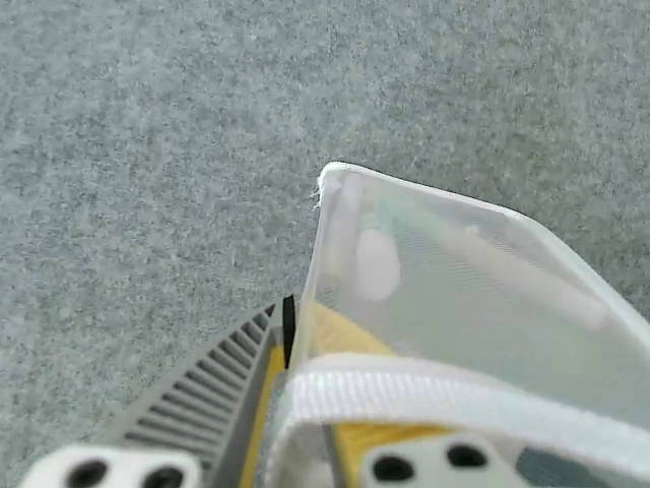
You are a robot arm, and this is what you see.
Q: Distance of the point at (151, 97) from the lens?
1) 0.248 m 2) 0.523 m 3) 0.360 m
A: 1)
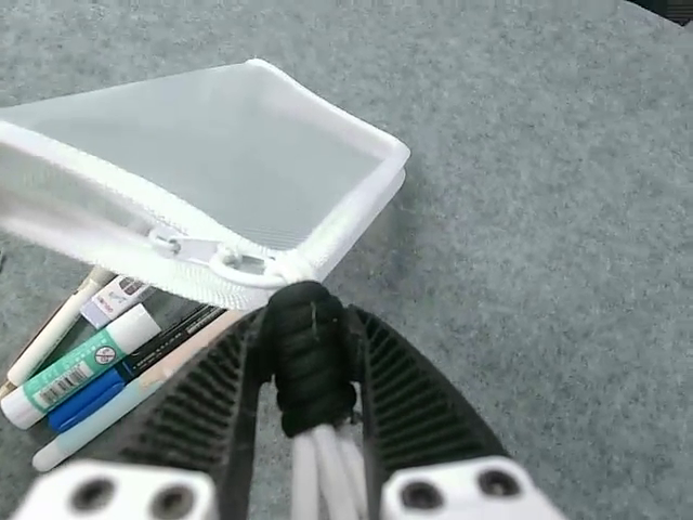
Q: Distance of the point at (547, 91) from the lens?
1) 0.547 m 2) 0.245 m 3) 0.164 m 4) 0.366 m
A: 4)
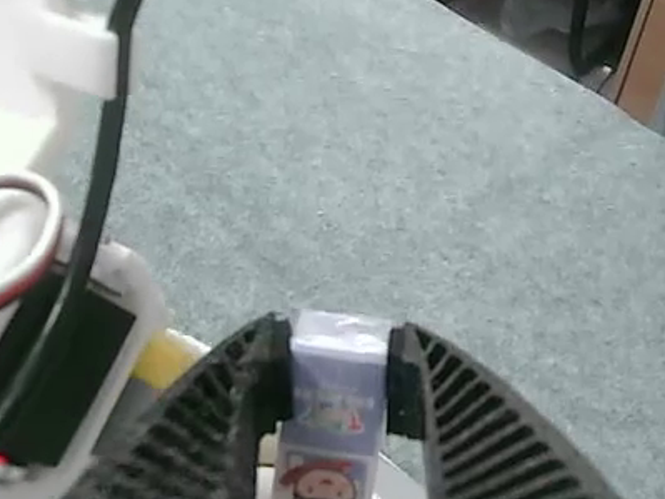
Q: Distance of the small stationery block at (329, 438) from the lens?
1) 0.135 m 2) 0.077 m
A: 1)
